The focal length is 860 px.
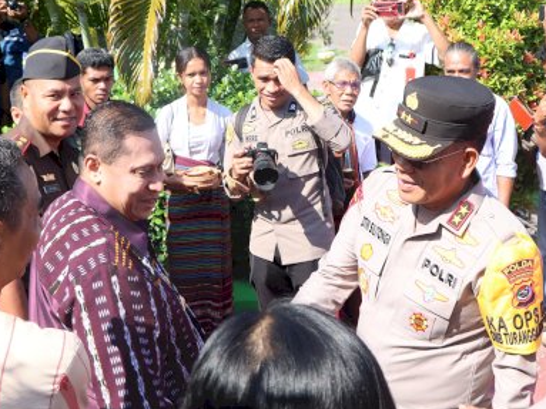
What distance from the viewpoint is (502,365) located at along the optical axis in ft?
7.98

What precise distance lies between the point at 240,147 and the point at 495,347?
8.56ft

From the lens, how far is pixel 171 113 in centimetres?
532

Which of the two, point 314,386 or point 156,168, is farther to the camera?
point 156,168

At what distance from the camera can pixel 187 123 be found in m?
5.30

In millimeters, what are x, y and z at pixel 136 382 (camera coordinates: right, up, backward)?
(-341, -445, -2188)

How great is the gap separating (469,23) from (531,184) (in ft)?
4.55

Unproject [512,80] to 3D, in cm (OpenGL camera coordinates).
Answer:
(185, 96, -653)

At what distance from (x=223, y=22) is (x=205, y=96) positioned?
2.68 metres

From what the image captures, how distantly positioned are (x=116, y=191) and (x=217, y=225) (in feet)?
7.67

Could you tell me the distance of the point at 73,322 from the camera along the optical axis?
2233 millimetres

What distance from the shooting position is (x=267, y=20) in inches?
256

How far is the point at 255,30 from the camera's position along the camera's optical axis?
650 centimetres

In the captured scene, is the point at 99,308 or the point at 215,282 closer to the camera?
the point at 99,308

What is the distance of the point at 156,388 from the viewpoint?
7.28 feet

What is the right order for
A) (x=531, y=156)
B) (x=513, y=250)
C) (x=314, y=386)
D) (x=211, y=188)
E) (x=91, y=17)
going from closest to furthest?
(x=314, y=386)
(x=513, y=250)
(x=211, y=188)
(x=531, y=156)
(x=91, y=17)

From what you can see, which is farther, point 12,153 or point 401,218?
point 401,218

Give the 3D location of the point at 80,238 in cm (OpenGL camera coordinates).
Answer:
(-51, -9, -230)

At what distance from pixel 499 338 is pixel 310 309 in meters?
1.11

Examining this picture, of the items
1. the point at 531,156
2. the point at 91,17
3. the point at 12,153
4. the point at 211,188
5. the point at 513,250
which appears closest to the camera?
the point at 12,153

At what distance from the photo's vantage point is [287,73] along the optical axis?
14.8 feet

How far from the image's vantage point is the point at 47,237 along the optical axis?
94.8 inches

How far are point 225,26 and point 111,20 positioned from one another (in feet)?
4.41
